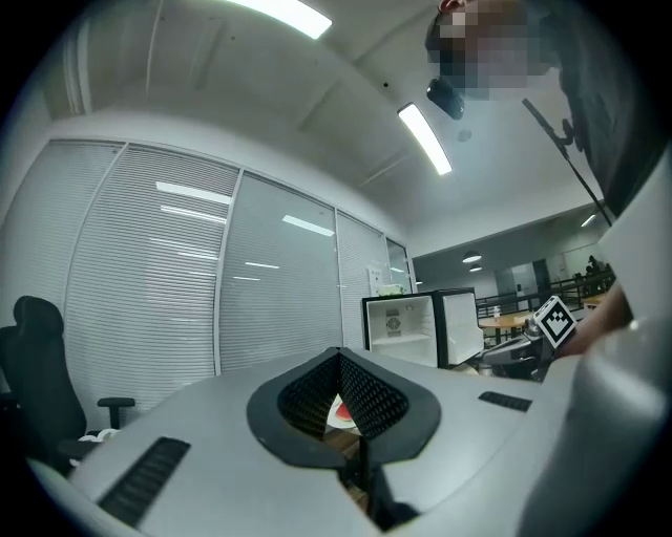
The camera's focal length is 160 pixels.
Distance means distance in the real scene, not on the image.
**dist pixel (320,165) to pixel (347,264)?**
about 143 centimeters

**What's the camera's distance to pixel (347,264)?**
about 181 centimeters

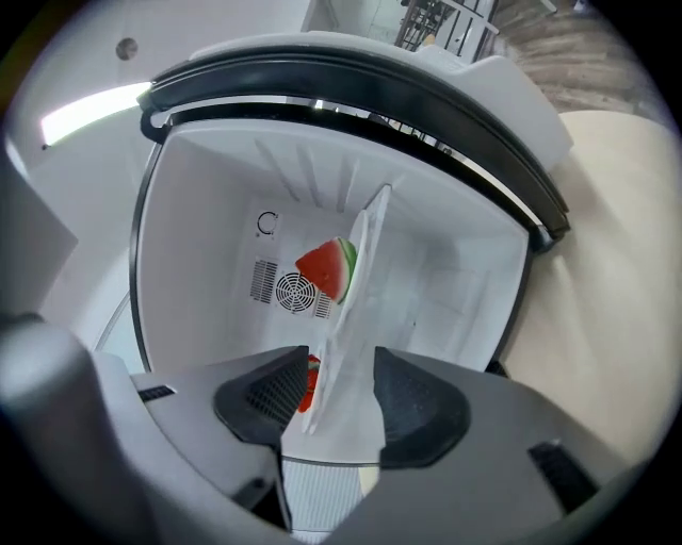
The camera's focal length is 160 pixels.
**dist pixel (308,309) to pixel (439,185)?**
about 31 centimeters

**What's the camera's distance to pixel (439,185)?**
about 12 centimeters

